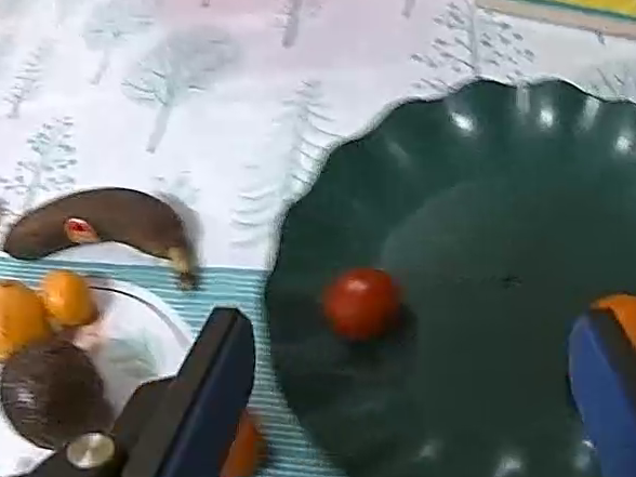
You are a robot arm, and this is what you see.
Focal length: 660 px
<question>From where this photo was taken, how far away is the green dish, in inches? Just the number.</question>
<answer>13.7</answer>
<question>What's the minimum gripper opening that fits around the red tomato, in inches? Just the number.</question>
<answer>1.4</answer>
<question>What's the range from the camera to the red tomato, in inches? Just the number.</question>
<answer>11.9</answer>
